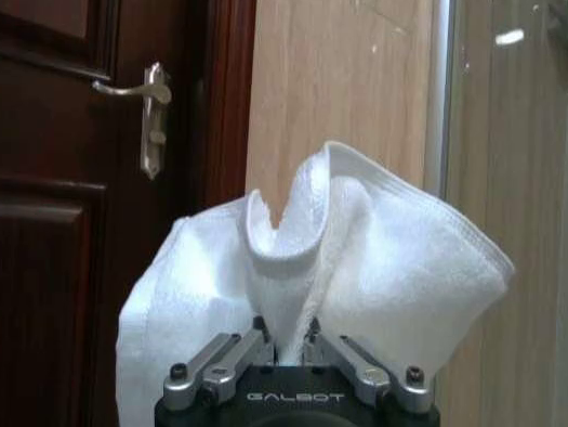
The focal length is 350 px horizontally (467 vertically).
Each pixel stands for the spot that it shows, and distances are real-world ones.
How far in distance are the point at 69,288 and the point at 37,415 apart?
0.481 ft

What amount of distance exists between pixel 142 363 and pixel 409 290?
17.5 cm

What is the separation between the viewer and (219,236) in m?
0.248

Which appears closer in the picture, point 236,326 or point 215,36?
point 236,326

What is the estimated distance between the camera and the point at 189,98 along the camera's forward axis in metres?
0.592

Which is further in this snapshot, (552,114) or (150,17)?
(552,114)

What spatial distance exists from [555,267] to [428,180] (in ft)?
2.554

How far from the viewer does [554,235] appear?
1.279 metres

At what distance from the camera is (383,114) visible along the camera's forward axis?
2.535 feet

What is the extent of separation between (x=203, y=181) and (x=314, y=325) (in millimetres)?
381

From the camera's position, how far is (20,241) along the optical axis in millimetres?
494

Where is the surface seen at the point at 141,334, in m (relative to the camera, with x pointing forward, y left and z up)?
(0.230, 0.094, -0.060)

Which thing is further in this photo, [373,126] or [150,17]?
[373,126]

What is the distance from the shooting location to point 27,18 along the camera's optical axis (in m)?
0.492

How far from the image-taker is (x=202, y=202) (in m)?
0.547

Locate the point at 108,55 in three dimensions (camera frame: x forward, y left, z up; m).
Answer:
(0.553, 0.282, 0.190)

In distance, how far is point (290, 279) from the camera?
0.198 meters

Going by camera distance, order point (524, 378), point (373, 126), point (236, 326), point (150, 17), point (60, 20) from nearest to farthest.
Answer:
point (236, 326) < point (60, 20) < point (150, 17) < point (373, 126) < point (524, 378)

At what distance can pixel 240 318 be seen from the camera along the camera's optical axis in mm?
217

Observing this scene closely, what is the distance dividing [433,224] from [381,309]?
0.055 m

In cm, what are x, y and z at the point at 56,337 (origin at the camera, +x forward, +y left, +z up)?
(52.5, 34.8, -14.2)

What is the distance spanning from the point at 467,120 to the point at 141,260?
0.846 meters

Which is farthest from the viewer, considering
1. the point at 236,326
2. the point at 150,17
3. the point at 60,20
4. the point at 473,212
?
the point at 473,212
